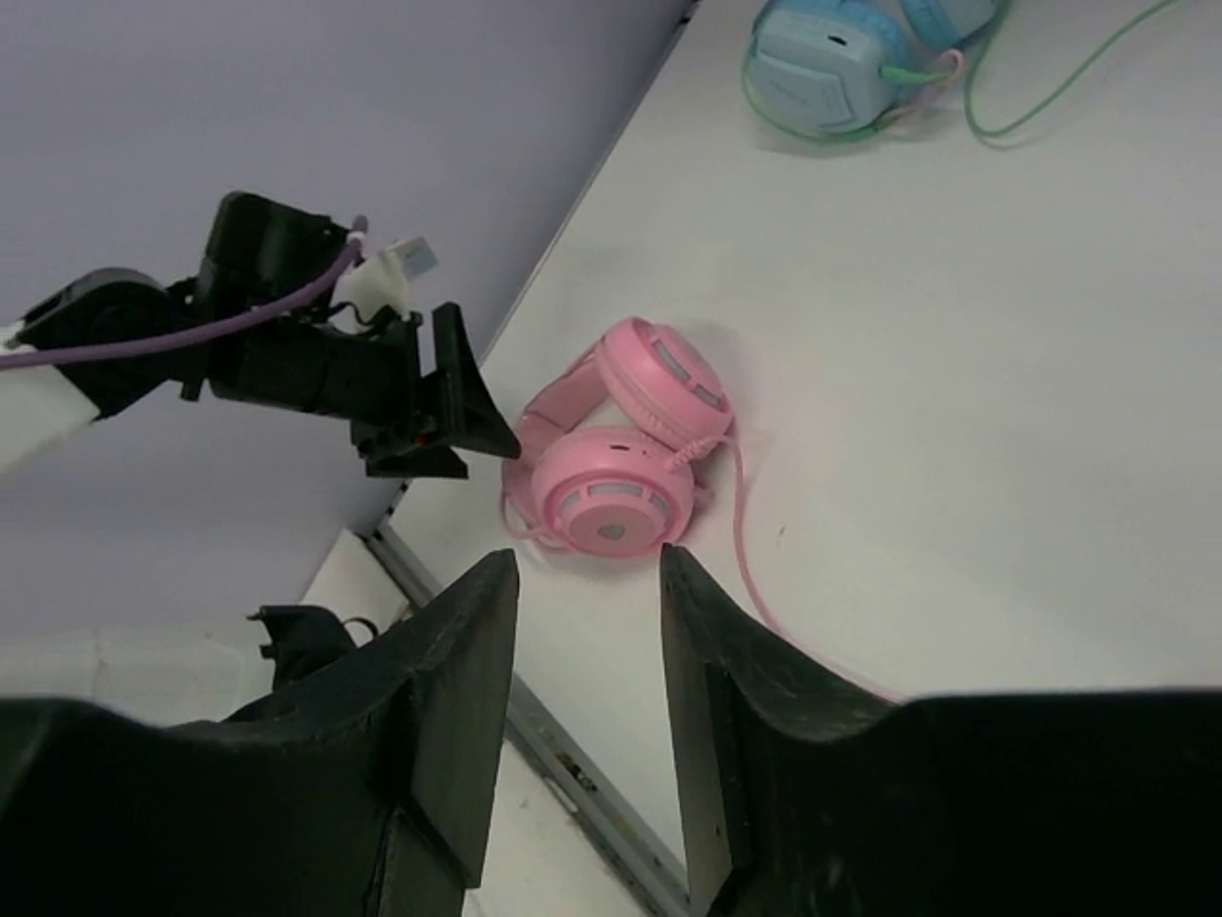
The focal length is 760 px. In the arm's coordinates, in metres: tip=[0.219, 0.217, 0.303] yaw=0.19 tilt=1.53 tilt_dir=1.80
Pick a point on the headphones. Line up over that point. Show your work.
Headphones: at (604, 491)
Spot straight below the gripper: (1023, 804)
Offset right in the picture: about -0.156 m
Offset up in the picture: about 0.183 m
Picture right, in the arm's axes = (cos(yaw), sin(yaw)) = (cos(0.19), sin(0.19)) = (0.982, 0.189)
Picture up, in the arm's axes = (-sin(yaw), cos(yaw)) = (-0.189, 0.982)
Move = offset right * picture right + offset up * picture up = -0.156 * (0.982, 0.189) + 0.183 * (-0.189, 0.982) = (-0.188, 0.150) m
New position = tip + move = (0.219, 0.217) + (-0.188, 0.150) = (0.031, 0.367) m
Length of the move = sqrt((-0.188)^2 + 0.150^2) = 0.241 m
Lined up to begin with (within 0.02 m)? 0.241 >= 0.02, so no
